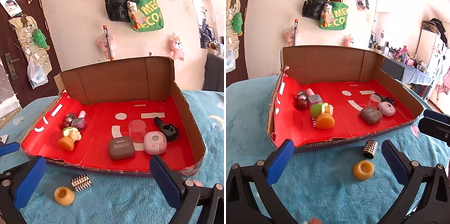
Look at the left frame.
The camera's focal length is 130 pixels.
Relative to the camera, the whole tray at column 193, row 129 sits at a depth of 180 mm.
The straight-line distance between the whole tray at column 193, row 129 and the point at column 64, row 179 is 253 mm.
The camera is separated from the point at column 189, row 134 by 203 mm.
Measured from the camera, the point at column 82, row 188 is 176 mm away.
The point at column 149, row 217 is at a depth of 129 mm.
